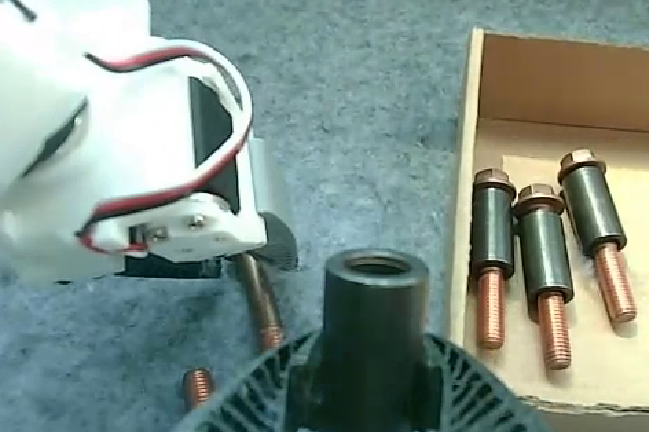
With only rightward moves allowed in the camera's view, which of the copper-tipped bolt at (491, 264) or the copper bolt at (611, 270) should be moved to close the gap between them? Answer: the copper-tipped bolt
Hooking the copper-tipped bolt at (491, 264) and towing it rightward across the picture would take it which way, toward the centre or away from the centre? Answer: away from the centre
